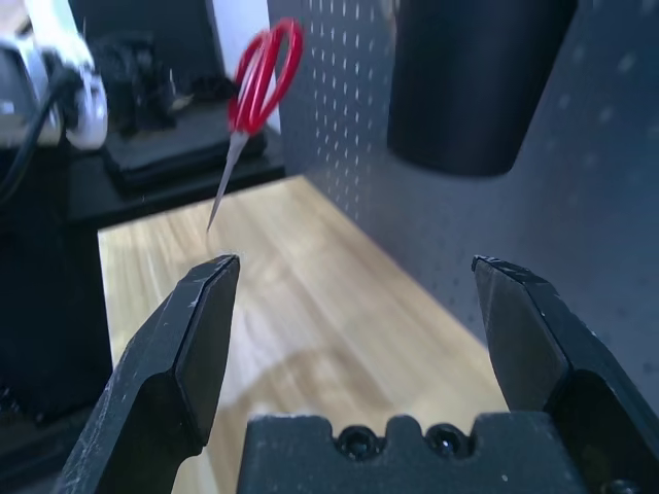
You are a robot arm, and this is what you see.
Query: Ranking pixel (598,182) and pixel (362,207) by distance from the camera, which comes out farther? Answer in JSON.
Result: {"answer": "pixel (362,207)"}
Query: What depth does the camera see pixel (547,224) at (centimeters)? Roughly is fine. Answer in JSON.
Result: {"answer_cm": 26}
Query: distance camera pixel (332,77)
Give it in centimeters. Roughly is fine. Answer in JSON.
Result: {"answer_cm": 45}
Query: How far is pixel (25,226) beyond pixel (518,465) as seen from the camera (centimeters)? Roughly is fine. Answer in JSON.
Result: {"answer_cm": 50}
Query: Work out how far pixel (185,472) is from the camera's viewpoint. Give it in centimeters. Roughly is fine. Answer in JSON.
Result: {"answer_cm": 27}
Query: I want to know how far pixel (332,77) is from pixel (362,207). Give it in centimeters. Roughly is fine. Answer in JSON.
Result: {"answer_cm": 15}
